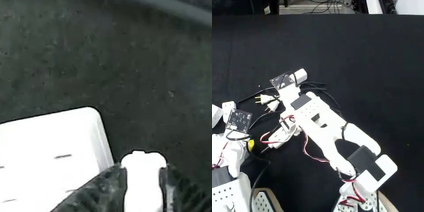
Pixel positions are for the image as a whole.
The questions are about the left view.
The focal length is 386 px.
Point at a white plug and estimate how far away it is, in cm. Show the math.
Position in the image: (142, 206)
Opposite edges: (123, 207), (163, 209)
Span in the image = sqrt((163 - 123)**2 + (209 - 207)**2) = 40 px
Actual span ~ 1.2 cm
Depth = focal length * actual span / span in the image = 386 * 1.2 / 40 = 11.6 cm
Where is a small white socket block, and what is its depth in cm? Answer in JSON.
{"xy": [24, 164], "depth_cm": 12.4}
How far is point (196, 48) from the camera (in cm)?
11.6
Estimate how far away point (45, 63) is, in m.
0.122
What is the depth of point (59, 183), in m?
0.126
